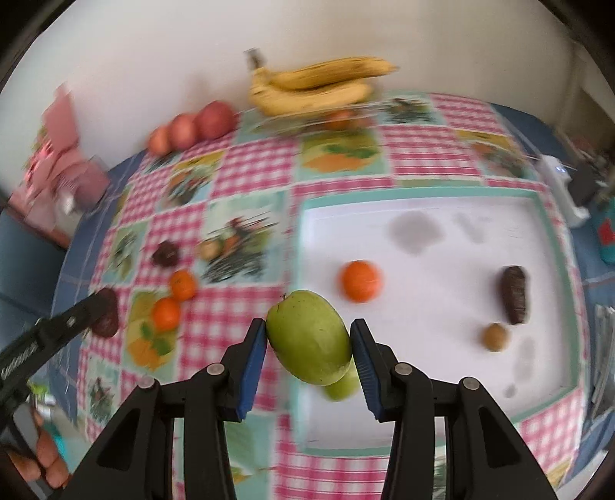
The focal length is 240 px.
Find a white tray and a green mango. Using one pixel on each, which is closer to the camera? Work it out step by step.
White tray: at (423, 304), depth ≈ 19.3 cm
Green mango: at (311, 336), depth ≈ 10.2 cm
Depths: 10.2 < 19.3
Answer: green mango
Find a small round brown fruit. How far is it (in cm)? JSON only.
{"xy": [496, 336], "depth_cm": 14.5}
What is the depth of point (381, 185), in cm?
24.9
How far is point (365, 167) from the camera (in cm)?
26.5
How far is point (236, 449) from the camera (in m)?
0.175
